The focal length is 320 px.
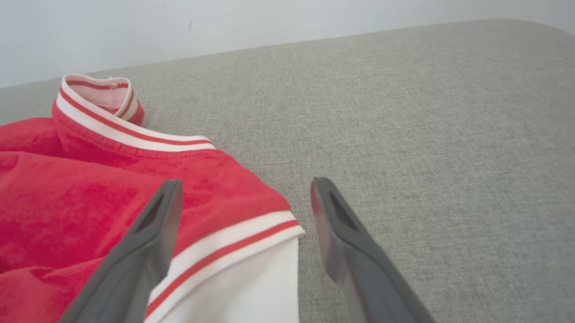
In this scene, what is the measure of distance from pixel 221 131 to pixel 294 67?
0.400ft

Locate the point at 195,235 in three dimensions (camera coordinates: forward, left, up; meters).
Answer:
(0.145, 0.042, -0.035)

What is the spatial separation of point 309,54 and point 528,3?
440mm

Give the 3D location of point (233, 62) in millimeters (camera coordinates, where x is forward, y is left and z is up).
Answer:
(355, 59, 108)

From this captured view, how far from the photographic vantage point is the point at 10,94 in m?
0.342

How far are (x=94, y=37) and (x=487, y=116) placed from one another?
587 mm

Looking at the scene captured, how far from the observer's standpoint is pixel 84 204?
0.518ft

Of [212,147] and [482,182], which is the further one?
[212,147]

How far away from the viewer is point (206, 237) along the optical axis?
145 mm

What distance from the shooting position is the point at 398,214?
16.8 cm

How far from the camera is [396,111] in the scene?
9.36 inches

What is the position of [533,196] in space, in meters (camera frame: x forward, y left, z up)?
(0.172, -0.127, -0.018)

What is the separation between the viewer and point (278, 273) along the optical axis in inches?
5.62

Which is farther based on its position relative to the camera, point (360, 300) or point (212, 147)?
point (212, 147)

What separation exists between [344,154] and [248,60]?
198 mm

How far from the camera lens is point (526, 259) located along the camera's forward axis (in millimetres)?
146

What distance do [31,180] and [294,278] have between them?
150 mm

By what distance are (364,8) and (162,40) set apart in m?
0.340

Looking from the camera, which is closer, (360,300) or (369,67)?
(360,300)

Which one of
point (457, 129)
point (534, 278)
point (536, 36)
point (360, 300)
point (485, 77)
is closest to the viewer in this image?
point (360, 300)

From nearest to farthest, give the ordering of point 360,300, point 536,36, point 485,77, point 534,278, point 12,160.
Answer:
point 360,300, point 534,278, point 12,160, point 485,77, point 536,36

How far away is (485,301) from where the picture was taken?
0.438ft

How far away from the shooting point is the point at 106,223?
15.7cm
